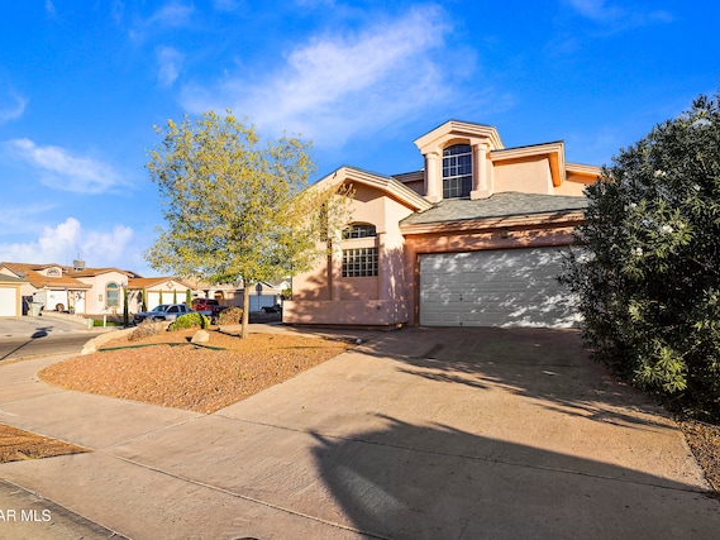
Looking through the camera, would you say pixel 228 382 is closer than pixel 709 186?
No

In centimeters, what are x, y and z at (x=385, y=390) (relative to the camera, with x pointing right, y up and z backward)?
(44, -207, -716)

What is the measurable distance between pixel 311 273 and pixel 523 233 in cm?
755

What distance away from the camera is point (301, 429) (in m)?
5.67

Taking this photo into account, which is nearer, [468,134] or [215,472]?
[215,472]

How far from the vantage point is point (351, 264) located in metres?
15.0

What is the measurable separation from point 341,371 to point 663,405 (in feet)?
17.8

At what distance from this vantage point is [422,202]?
16265mm

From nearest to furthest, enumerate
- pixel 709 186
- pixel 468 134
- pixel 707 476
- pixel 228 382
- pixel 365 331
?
pixel 707 476 < pixel 709 186 < pixel 228 382 < pixel 365 331 < pixel 468 134

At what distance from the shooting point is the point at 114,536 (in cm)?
336

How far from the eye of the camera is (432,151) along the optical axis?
59.4 ft

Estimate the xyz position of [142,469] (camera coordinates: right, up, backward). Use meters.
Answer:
(-2.39, -2.20, -4.62)

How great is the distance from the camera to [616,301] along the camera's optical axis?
5382mm

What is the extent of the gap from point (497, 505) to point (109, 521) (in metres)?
3.35

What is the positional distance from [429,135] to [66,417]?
621 inches

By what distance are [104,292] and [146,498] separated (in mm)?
48568

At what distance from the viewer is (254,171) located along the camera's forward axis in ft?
34.6

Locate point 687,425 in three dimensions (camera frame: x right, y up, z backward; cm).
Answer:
(407, -193, -508)

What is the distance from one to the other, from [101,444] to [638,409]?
7234mm

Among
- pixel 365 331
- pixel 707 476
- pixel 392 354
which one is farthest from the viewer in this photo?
pixel 365 331

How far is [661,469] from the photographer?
13.3ft

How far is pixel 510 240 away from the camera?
43.6 ft

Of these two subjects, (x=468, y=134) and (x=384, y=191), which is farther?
(x=468, y=134)
